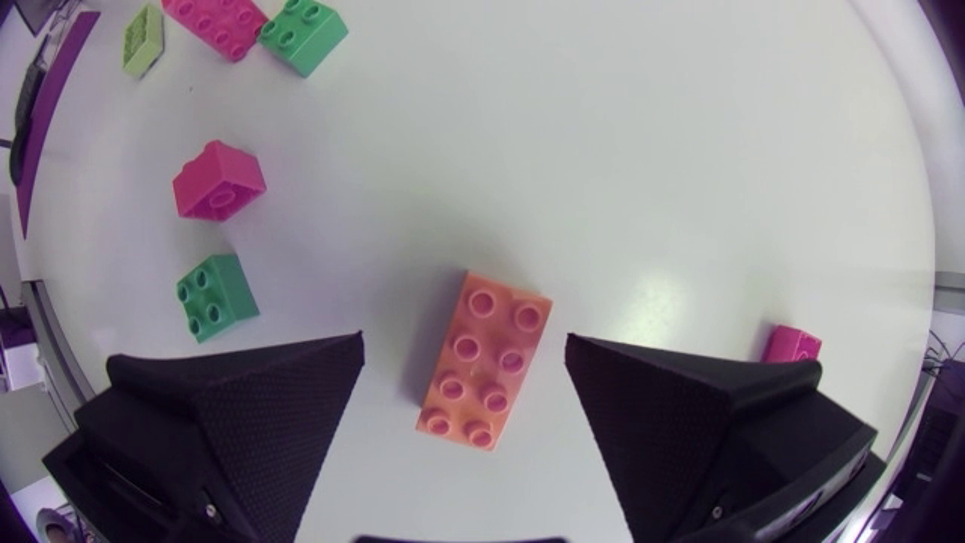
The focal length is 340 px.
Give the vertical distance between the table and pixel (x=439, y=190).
approximately 0.0 in
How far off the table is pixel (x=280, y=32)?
approximately 0.7 in
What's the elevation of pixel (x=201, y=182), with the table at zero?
approximately 1.2 in
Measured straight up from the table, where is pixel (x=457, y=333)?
approximately 0.7 in
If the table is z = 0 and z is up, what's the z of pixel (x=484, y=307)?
approximately 0.8 in
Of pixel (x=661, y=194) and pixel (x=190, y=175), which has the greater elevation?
pixel (x=190, y=175)
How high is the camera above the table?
approximately 5.2 in
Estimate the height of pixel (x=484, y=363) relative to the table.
approximately 0.7 in
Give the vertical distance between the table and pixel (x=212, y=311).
approximately 0.8 in
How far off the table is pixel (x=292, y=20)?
approximately 0.7 in
